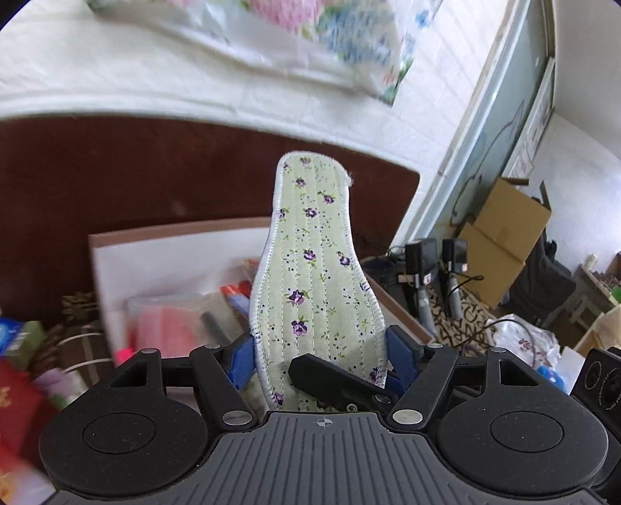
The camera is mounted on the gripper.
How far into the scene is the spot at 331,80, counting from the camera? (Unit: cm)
34.1 centimetres
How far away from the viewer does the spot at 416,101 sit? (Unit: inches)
21.0 inches
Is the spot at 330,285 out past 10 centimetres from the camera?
Yes
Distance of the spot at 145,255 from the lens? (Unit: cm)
28.7 centimetres
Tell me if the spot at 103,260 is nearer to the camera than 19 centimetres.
No
